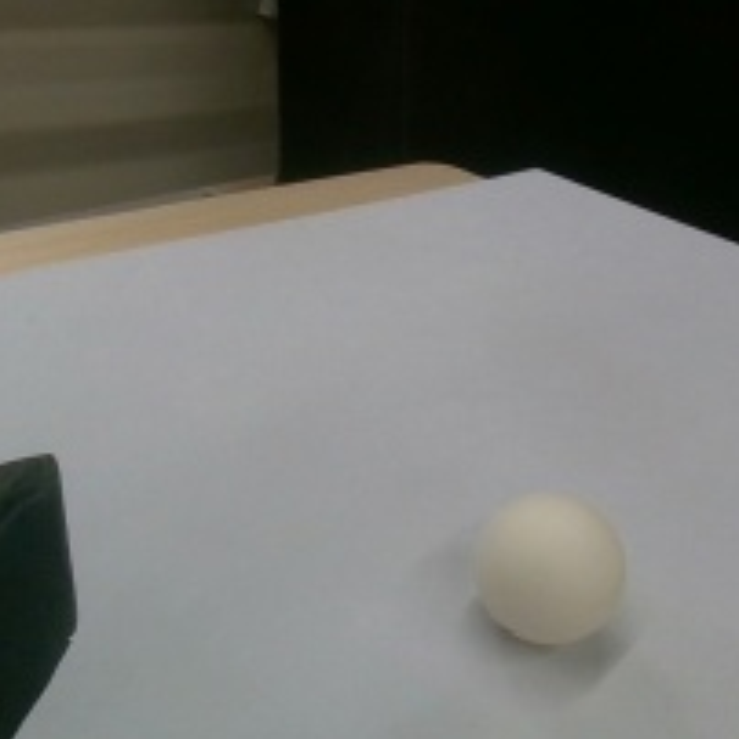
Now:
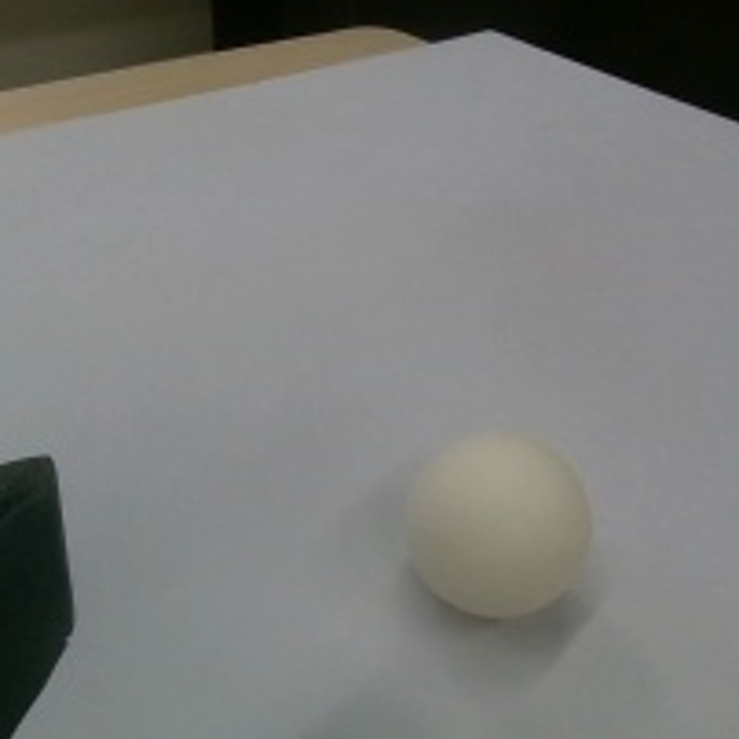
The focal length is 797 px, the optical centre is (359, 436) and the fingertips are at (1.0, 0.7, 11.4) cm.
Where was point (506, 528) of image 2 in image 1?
[558, 565]
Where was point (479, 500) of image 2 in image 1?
[536, 543]
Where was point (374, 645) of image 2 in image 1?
[446, 665]
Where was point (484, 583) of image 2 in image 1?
[540, 610]
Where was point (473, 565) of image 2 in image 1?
[531, 595]
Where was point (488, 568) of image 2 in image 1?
[543, 597]
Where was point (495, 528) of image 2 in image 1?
[549, 565]
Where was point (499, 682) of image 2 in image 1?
[550, 699]
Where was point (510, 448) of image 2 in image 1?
[559, 504]
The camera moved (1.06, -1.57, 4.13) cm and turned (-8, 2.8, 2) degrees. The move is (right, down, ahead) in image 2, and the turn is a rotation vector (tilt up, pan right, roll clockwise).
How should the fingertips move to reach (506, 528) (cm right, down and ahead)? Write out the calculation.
Same point in image 1: (558, 565)
Lens distortion: small
Corrected for the turn = (558, 565) rotated by (8, -2.8, -2) degrees = (517, 446)
Shift in y = 446 - 528 = -82 px
Pixels from centre = 446 - 436 = 10 px
Depth = (focal length × move down - pixels from centre × move ahead) / shift = (797 × (-1.57) - 10 × 4.13) / (-82) = (-1251.29 - 41.3) / (-82) = -1292.59 / (-82) = 15.8 cm
Right of the camera = (x - centre x) × depth / focal length = (506 - 359) × 15.8 / 797 = 2.9 cm
Down from the camera = (y - centre y) × depth / focal length = (528 - 436) × 15.8 / 797 = 1.8 cm
From the fingertips = (right, down, depth) - fingertips = (2.9, 1.8, 15.8) - (1.0, 0.7, 11.4) = (1.9, 1.1, 4.4) cm
Between the fingers? no
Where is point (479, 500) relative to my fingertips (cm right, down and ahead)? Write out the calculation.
Same point in image 1: (536, 543)
Lens distortion: small
Corrected for the turn = (536, 543) rotated by (8, -2.8, -2) degrees = (496, 425)
Shift in y = 425 - 500 = -75 px
Pixels from centre = 425 - 436 = -11 px
Depth = (focal length × move down - pixels from centre × move ahead) / shift = (797 × (-1.57) - (-11) × 4.13) / (-75) = (-1251.29 - (-45.43)) / (-75) = -1205.86 / (-75) = 16.1 cm
Right of the camera = (x - centre x) × depth / focal length = (479 - 359) × 16.1 / 797 = 2.4 cm
Down from the camera = (y - centre y) × depth / focal length = (500 - 436) × 16.1 / 797 = 1.3 cm
From the fingertips = (right, down, depth) - fingertips = (2.4, 1.3, 16.1) - (1.0, 0.7, 11.4) = (1.4, 0.6, 4.7) cm
Between the fingers? no
